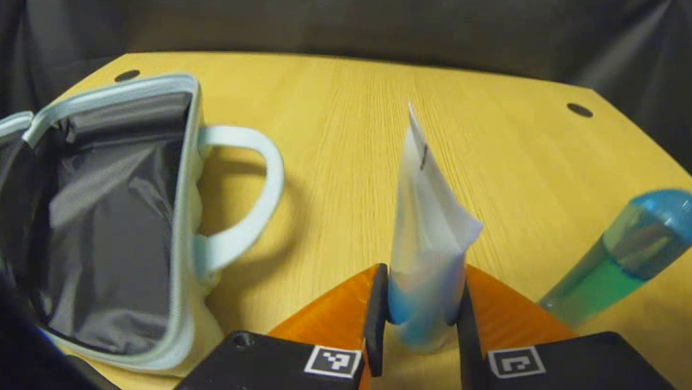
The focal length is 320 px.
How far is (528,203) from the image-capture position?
26.2cm

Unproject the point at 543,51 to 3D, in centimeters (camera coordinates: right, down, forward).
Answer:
(37.2, -30.9, 45.1)

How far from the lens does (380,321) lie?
0.105m

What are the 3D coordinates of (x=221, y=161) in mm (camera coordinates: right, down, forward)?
(-127, -32, 297)

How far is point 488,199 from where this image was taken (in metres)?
0.268

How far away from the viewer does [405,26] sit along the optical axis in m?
0.456

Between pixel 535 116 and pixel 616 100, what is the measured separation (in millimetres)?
367

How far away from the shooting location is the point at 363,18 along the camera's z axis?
0.450 metres

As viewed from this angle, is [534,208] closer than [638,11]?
Yes

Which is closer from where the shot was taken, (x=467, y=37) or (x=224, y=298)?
(x=224, y=298)

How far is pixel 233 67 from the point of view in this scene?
477 millimetres

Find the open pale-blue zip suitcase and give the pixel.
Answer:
(101, 221)

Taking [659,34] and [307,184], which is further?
[659,34]

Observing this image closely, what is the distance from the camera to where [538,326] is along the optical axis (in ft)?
0.268

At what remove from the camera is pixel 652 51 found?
380 mm

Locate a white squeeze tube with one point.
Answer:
[425,241]

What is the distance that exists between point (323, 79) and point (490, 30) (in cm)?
31.6

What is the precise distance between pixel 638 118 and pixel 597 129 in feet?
1.220

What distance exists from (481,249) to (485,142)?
0.586 feet
